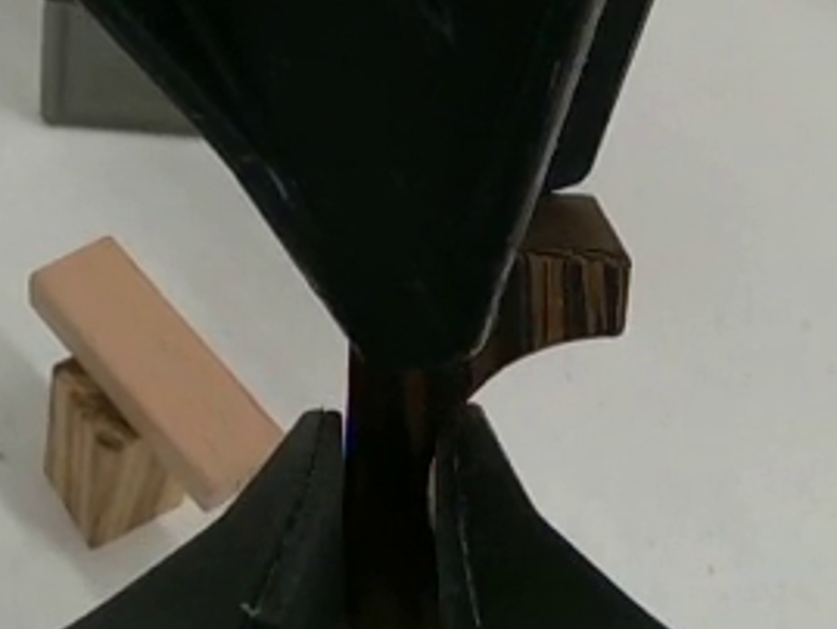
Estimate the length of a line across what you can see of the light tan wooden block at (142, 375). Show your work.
Physical span: about 2.7 cm
Edges: (113, 401), (195, 330)
Span in the image = sqrt((195 - 113)^2 + (401 - 330)^2) = 108 px
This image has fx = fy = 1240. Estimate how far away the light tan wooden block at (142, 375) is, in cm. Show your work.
Distance = focal length * physical span / span in the image = 1240 * 2.7 / 108 = 31.0 cm
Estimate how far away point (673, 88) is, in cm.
54.4
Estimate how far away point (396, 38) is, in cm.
10.3
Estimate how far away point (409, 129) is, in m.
0.11
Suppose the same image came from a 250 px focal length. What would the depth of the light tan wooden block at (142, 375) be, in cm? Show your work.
Distance = focal length * physical span / span in the image = 250 * 2.7 / 108 = 6.2 cm
